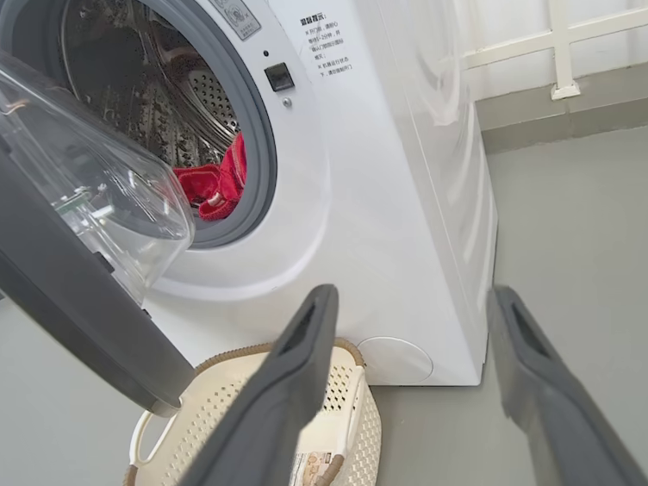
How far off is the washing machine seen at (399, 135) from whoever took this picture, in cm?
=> About 35.3 cm.
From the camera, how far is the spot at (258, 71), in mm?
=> About 381 mm.
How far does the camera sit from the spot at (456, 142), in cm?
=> About 52.7 cm.
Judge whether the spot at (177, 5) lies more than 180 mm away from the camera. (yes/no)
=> Yes.
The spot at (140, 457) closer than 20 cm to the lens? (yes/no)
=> No.
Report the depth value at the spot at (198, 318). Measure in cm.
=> About 64.0 cm.
